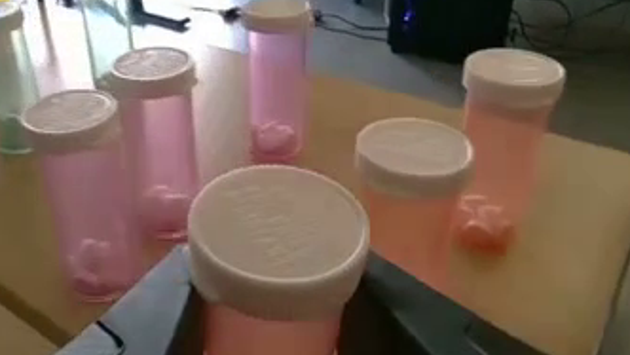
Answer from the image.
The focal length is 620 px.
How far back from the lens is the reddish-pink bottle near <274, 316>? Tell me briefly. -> Around 3.4 inches.
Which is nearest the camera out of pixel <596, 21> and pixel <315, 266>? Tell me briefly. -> pixel <315, 266>
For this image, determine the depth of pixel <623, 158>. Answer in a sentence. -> It's roughly 10.3 inches from the lens.
